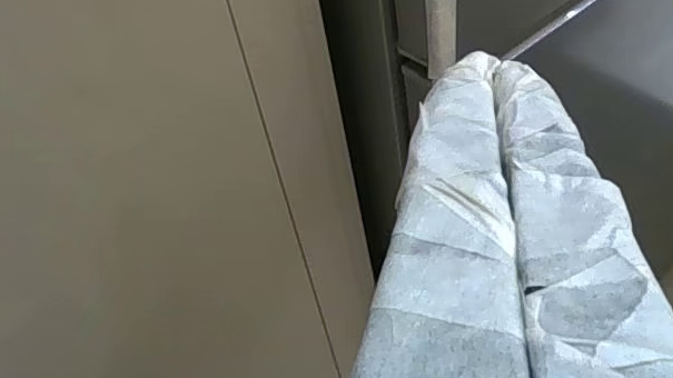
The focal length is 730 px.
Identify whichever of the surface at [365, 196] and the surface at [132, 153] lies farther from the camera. Of the surface at [365, 196] and the surface at [132, 153], the more distant from the viewpoint is the surface at [365, 196].
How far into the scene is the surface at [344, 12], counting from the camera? The camera is separated from the surface at [344, 12] by 56 cm.
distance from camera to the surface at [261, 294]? The surface at [261, 294] is at a depth of 67 cm.
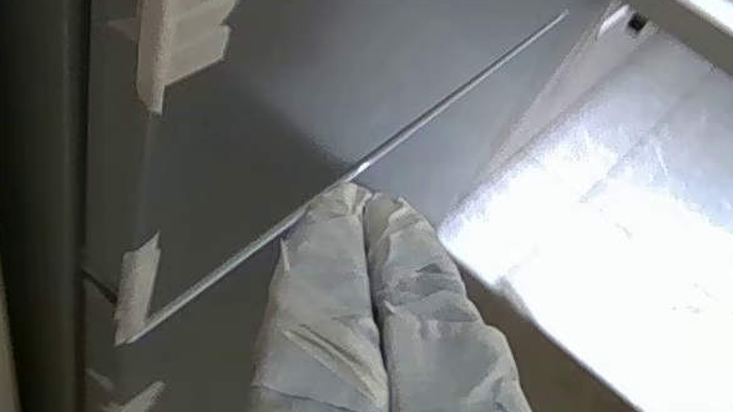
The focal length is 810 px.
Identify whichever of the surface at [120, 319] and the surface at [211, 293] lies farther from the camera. Of the surface at [120, 319] and the surface at [211, 293], the more distant from the viewpoint is the surface at [211, 293].
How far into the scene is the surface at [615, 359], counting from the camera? The camera is separated from the surface at [615, 359] by 162 cm.
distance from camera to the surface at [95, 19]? The surface at [95, 19] is at a depth of 34 cm.
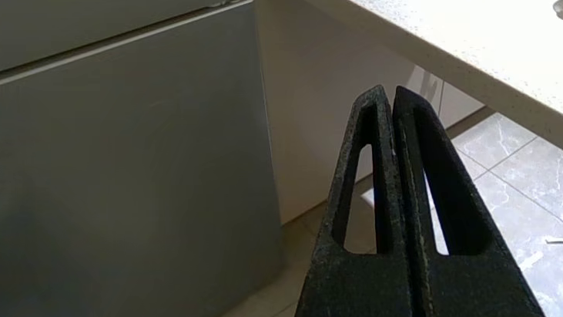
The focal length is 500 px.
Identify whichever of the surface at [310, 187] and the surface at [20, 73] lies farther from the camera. Of the surface at [310, 187] and the surface at [20, 73], the more distant from the viewpoint is the surface at [310, 187].
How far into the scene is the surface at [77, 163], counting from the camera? The camera is separated from the surface at [77, 163] by 83 cm.
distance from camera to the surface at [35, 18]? The surface at [35, 18] is at a depth of 67 cm.
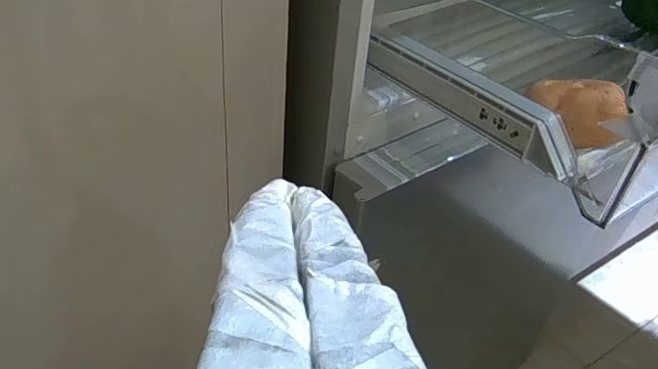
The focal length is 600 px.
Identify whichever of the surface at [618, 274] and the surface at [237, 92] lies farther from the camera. Of the surface at [618, 274] and the surface at [237, 92], the more distant from the viewpoint is the surface at [618, 274].
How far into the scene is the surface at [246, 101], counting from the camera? The camera is separated from the surface at [246, 101] by 55 cm.
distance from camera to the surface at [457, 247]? The surface at [457, 247] is at a depth of 80 cm.
